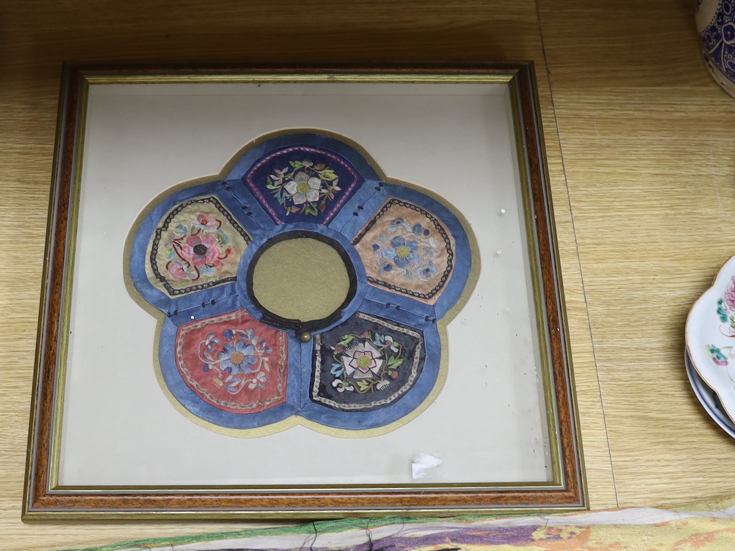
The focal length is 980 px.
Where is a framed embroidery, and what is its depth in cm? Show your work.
Location: (302, 298)
Edges: (43, 301), (561, 301)
Apparent size = 561 - 43 = 518 px
Physical size ≈ 39.7 cm
Depth = focal length × physical size / apparent size = 980 × 39.7 / 518 = 75.1 cm
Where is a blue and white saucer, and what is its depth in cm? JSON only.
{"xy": [731, 427], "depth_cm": 72.5}
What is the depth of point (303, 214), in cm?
77.8
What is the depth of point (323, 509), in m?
0.699
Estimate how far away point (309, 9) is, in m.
0.861
